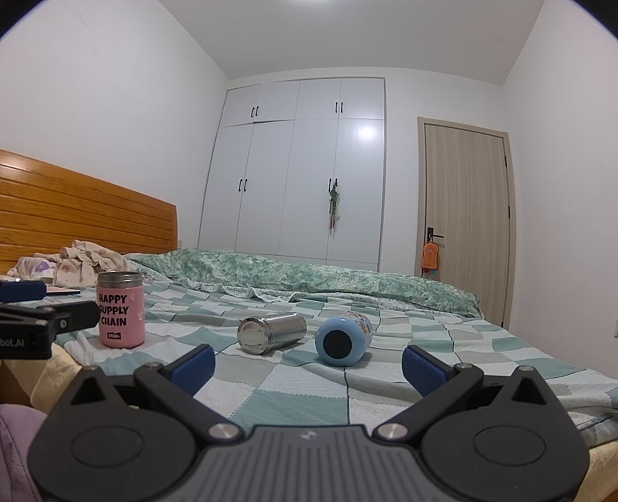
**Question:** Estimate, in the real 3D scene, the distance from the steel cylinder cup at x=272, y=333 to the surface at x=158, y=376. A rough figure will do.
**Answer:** 39 centimetres

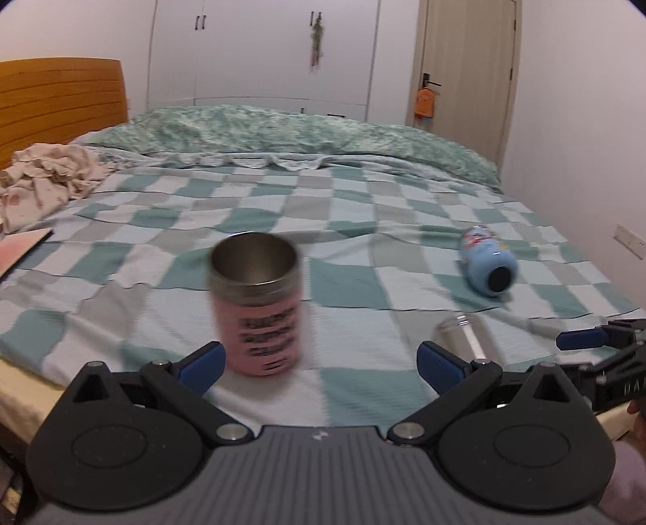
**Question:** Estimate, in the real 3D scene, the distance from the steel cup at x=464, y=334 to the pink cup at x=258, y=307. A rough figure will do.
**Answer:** 20 centimetres

